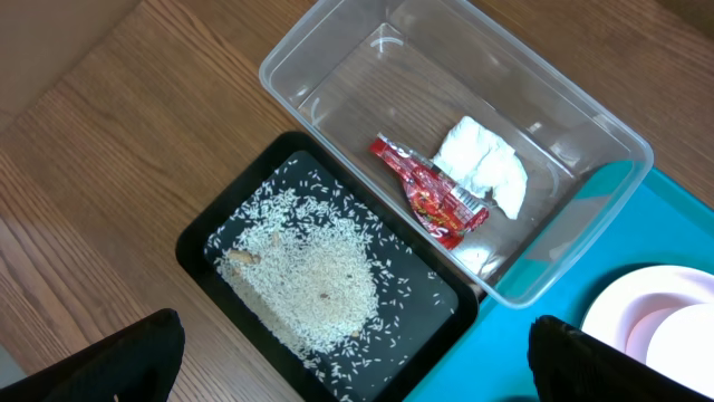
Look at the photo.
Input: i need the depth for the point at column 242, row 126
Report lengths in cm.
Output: 42.9 cm.
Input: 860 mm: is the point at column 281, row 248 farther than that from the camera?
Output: No.
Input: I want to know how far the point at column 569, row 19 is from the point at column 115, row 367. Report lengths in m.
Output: 0.535 m.
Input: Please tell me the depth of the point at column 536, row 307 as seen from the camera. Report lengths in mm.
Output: 379 mm.
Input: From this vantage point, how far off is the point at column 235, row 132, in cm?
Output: 42.8 cm.
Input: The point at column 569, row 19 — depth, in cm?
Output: 43.2 cm.
